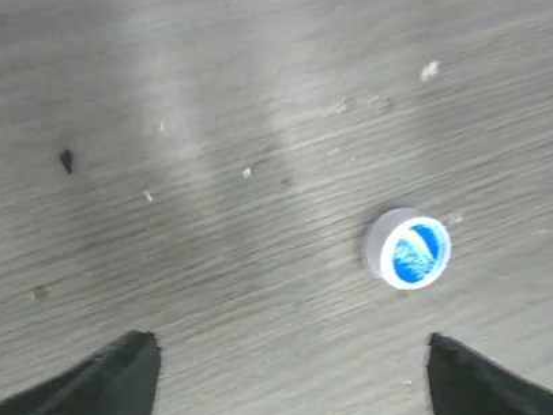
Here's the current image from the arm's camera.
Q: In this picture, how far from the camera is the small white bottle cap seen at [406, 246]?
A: Approximately 206 mm.
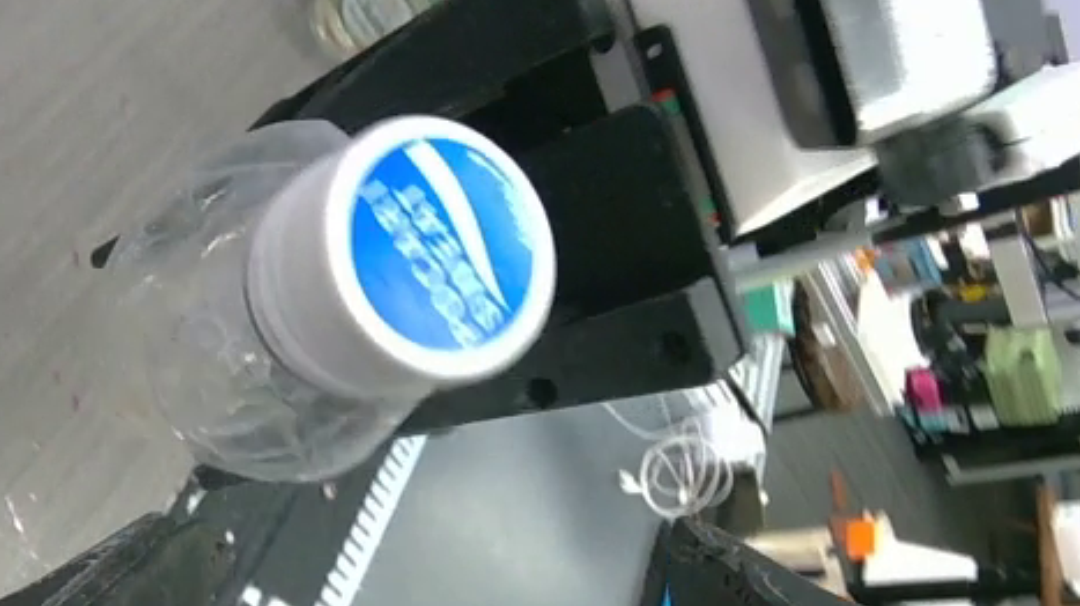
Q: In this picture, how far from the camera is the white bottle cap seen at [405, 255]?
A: Approximately 98 mm.
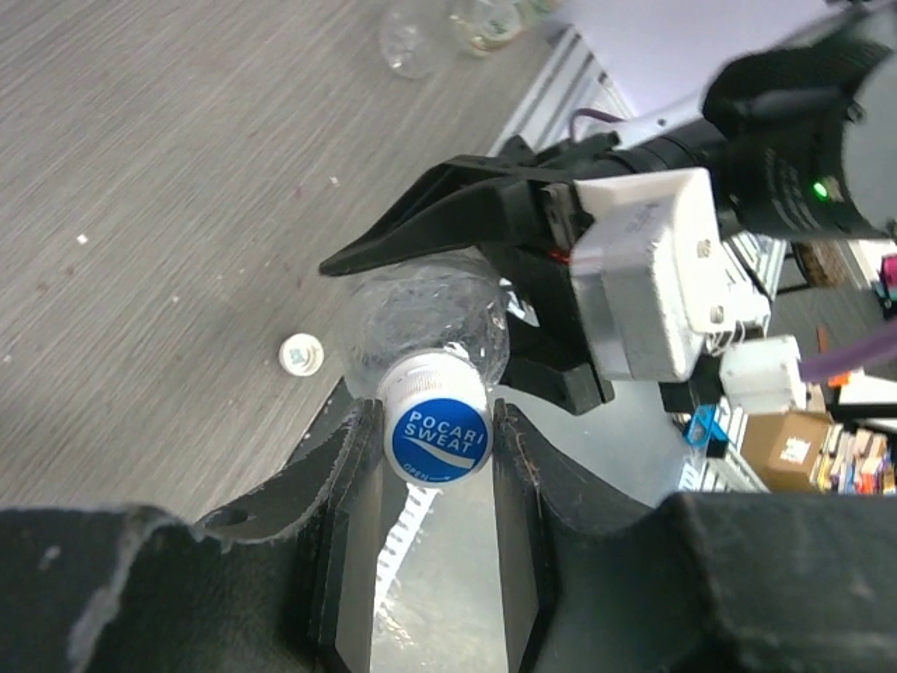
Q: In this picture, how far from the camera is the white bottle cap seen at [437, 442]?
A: Approximately 137 mm.
